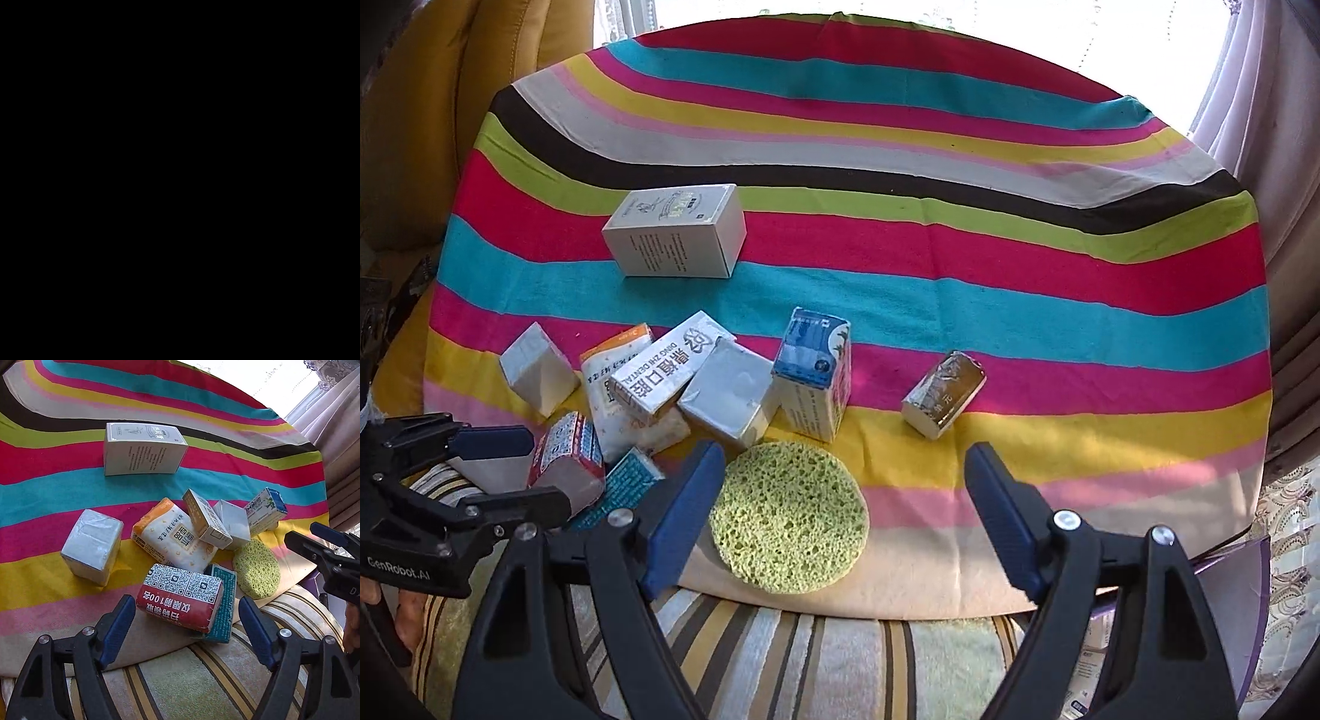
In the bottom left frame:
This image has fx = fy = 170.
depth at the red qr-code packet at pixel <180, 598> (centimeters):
11.1
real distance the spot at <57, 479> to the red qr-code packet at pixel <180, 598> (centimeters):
19.1
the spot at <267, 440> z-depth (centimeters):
44.5
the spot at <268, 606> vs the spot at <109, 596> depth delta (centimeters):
6.0
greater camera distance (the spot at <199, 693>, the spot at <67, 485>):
spot at <67, 485>
